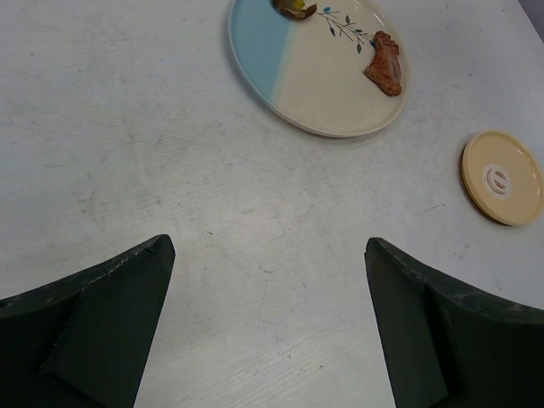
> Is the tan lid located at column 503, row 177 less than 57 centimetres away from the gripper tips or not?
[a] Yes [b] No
a
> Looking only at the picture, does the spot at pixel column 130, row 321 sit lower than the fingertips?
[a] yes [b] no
a
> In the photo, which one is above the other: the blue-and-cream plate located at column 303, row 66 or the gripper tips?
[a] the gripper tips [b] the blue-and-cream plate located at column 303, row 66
b
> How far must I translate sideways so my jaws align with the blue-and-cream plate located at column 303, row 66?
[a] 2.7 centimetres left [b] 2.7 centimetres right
b
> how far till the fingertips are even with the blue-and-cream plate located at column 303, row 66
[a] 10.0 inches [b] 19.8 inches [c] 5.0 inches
a
